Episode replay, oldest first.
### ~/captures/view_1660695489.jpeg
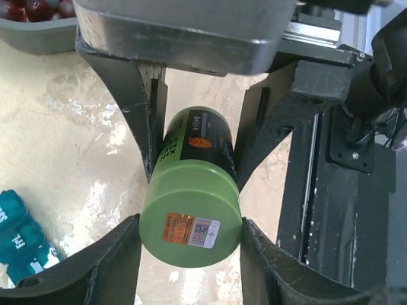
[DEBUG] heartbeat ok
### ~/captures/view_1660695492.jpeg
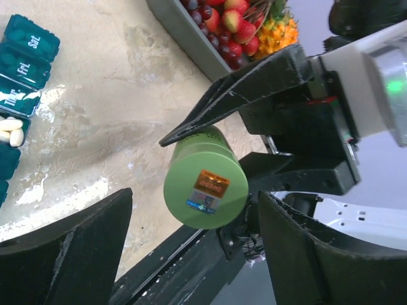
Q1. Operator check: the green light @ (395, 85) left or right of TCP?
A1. right

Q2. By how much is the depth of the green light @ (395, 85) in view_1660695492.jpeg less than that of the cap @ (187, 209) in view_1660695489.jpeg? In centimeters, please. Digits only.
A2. 3.7

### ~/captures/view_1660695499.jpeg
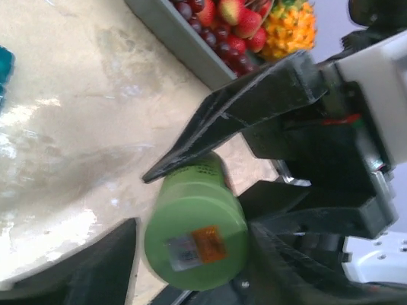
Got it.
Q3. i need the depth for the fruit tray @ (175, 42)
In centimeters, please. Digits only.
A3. 35.4

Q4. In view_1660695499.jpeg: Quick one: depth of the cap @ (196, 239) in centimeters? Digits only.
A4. 13.7

